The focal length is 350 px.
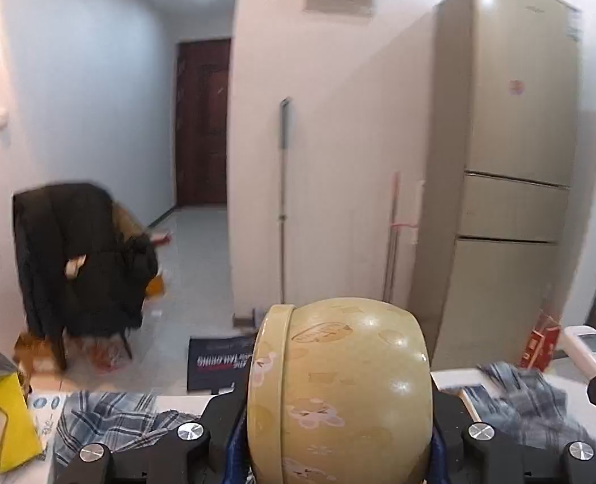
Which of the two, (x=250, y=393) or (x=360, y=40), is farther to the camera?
(x=360, y=40)

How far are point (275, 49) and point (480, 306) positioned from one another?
1.447m

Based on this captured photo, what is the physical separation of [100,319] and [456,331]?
1.492 m

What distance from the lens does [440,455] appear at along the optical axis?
0.064 m

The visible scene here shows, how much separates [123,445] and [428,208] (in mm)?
1493

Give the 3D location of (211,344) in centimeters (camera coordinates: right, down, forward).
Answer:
(-45.2, 51.2, 169.2)

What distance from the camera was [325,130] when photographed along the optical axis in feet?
5.050

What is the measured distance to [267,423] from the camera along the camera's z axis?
0.073 meters

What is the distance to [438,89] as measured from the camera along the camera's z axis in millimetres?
1365

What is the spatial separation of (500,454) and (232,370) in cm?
158.6

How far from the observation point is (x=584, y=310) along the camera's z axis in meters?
1.385

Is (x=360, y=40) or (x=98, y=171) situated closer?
(x=360, y=40)

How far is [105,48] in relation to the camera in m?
2.171

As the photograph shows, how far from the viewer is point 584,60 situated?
3.613ft

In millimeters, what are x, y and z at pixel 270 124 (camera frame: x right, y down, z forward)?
(-132, -539, 1535)

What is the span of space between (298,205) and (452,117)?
80.4cm

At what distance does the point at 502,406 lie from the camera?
368mm

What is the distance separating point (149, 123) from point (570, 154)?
3.595 metres

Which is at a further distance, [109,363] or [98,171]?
[98,171]

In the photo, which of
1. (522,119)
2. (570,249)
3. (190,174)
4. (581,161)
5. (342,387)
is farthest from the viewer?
(190,174)

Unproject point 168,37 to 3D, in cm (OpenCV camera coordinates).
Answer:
(-156.5, -241.8, 338.7)

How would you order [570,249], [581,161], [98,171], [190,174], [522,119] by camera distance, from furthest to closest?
[190,174] > [98,171] > [570,249] > [581,161] > [522,119]

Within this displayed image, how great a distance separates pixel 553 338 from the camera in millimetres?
1336
